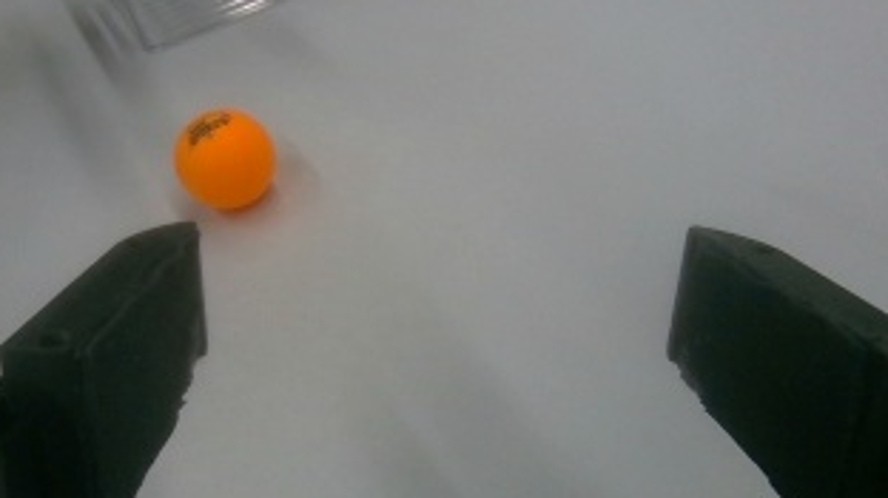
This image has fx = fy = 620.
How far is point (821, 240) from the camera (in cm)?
22.3
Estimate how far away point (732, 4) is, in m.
0.328
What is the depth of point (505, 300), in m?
0.218
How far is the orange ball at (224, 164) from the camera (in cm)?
24.2
